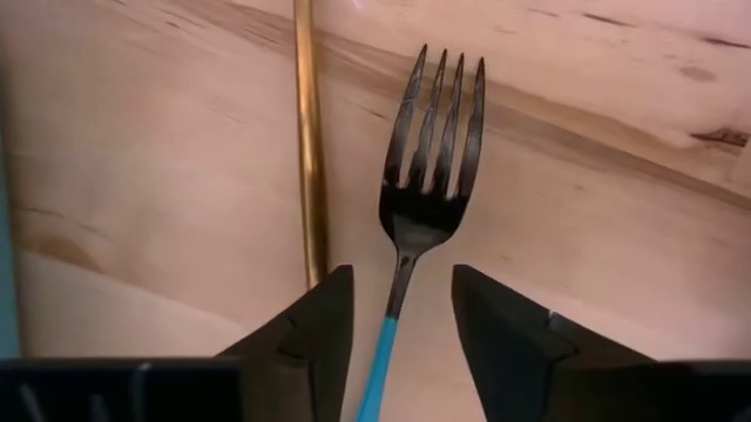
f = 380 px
(1) is the blue-handled fork @ column 413, row 223 within 4 cm of the gripper axis? True or false?
Solution: True.
(2) The location of the blue-handled fork @ column 413, row 223: how do I move the gold-bronze handle @ column 311, row 141 there, using the camera's left/right, up/down and forward/back?
Solution: Right: 3.0 cm; down: 2.4 cm; back: 0.5 cm.
